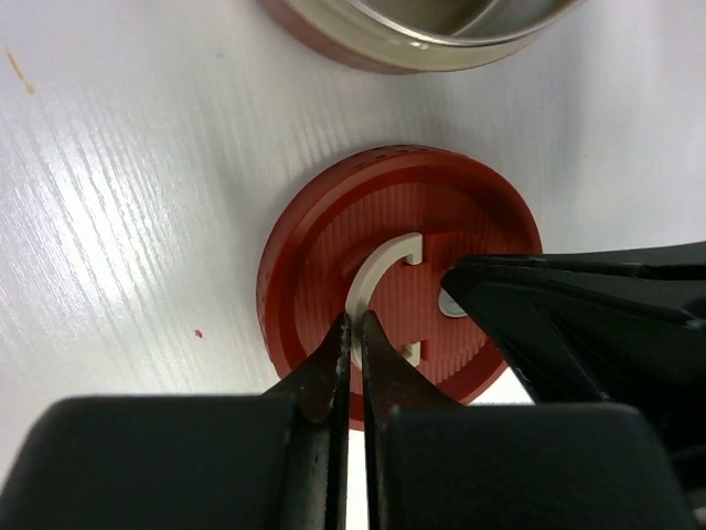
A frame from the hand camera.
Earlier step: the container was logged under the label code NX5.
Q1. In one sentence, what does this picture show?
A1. A black gripper is positioned at the pale handle of a round red lid on a whitish surface, near an open metal-rimmed container.

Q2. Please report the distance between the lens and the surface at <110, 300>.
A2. 15.0 centimetres

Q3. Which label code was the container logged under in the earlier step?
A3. The container was logged under the label code NX5.

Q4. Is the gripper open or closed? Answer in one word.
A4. Closed

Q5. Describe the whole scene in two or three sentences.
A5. A round, dark red lid with a pale curved handle lies on a whitish surface, with black gripper fingers reaching over it. Part of an open container with a shiny metal rim is visible at the top of the view. The surface has a few small coloured marks and a bright patch of reflected light.

